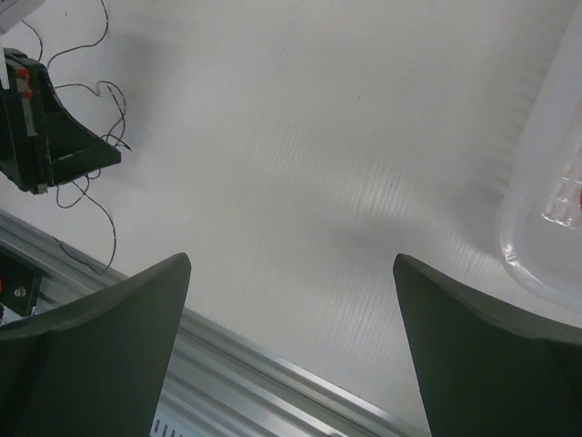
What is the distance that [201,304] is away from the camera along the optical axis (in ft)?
1.259

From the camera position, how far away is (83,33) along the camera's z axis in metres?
0.428

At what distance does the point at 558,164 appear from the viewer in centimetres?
26.3

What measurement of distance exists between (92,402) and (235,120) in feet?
1.054

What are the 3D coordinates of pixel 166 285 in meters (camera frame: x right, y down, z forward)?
(-0.044, 0.023, 0.123)

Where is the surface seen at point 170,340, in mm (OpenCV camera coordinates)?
(-45, 44, 129)

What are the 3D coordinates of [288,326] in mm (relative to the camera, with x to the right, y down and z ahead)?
(-4, 105, 351)

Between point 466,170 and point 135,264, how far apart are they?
362 mm

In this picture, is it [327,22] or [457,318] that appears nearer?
[457,318]

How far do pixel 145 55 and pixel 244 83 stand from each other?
134 mm

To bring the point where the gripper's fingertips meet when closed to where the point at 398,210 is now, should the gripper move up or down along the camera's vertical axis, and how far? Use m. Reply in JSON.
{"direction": "up", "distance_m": 0.027}

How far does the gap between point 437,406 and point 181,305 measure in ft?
0.320

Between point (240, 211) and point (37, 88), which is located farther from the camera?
point (240, 211)

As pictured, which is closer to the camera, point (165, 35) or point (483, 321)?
point (483, 321)

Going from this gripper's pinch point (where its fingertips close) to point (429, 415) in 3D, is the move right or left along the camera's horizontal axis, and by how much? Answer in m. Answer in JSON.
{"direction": "right", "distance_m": 0.045}

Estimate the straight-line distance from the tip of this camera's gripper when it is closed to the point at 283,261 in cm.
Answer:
20.4

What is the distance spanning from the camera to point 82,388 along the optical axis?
0.075 metres

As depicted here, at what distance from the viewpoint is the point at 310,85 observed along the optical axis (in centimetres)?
33.8

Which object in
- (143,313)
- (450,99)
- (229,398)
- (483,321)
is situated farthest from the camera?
(229,398)

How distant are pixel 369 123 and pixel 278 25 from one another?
5.38 inches

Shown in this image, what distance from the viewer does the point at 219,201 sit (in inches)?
14.70

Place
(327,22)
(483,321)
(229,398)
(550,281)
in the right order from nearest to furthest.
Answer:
(483,321) < (550,281) < (327,22) < (229,398)

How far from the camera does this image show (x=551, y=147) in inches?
7.41

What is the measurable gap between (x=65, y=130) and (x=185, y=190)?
5.02 inches

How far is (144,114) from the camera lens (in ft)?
1.320

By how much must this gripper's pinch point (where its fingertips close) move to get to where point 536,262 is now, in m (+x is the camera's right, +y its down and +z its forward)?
(0.133, 0.005, 0.039)

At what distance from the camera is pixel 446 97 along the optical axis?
0.983 feet
